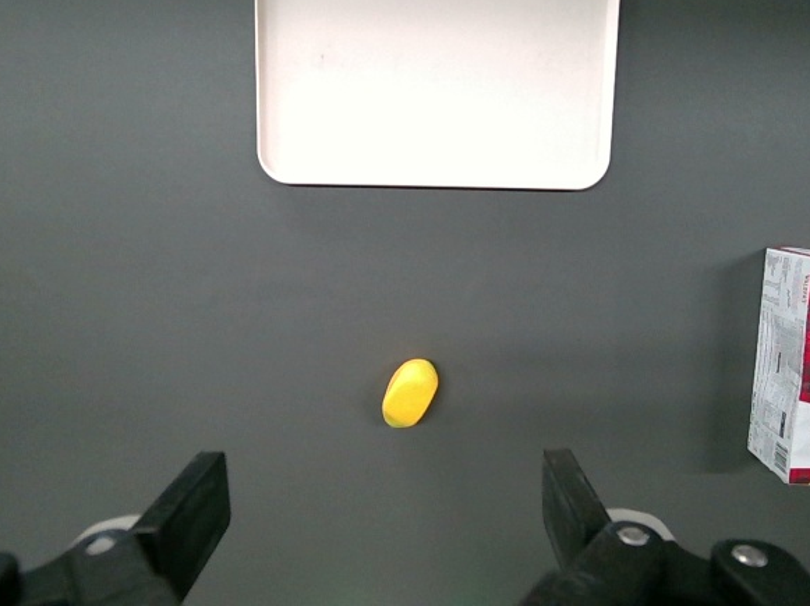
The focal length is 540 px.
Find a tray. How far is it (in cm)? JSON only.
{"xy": [424, 61], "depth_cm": 57.4}
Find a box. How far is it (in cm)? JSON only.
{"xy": [805, 293], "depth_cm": 52.5}
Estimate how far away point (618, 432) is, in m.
0.629
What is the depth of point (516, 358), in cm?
62.0
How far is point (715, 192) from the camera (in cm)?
58.5
